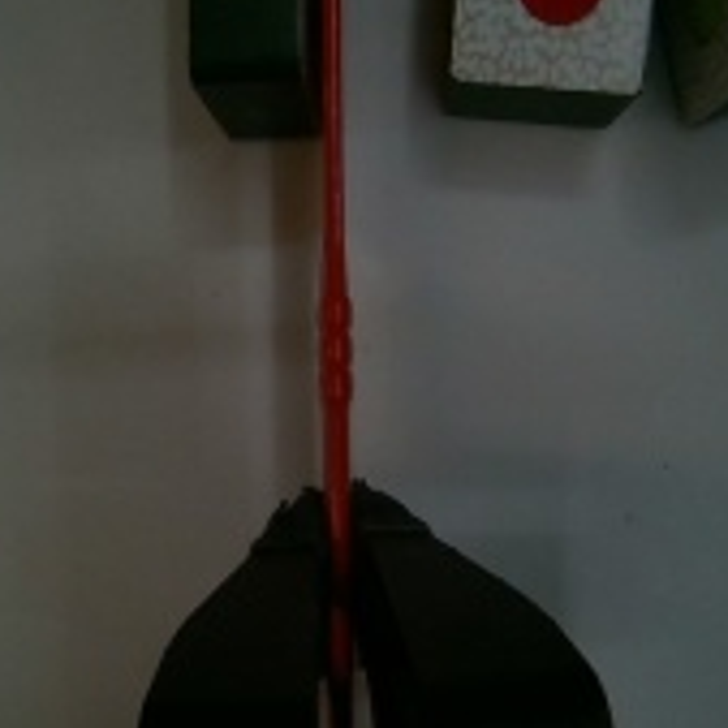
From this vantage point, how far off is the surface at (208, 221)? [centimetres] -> 15.6 centimetres
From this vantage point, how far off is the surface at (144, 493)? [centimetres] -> 15.8 centimetres
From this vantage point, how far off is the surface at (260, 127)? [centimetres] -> 14.3 centimetres
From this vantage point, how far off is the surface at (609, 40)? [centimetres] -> 12.3 centimetres
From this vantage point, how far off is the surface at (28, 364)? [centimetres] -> 15.9 centimetres
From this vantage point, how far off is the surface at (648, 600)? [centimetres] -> 15.2 centimetres
